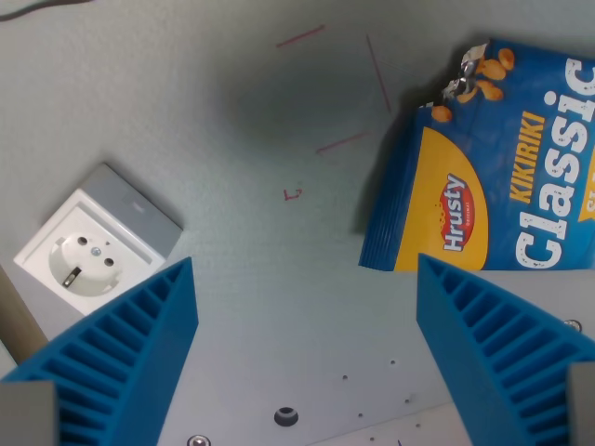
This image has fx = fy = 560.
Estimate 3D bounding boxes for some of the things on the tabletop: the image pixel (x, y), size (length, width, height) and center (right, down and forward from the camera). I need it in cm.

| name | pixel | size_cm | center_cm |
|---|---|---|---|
| white power socket | [106, 239] | [7.1, 6.2, 4.1] | [-11.9, 1.2, 34.8] |

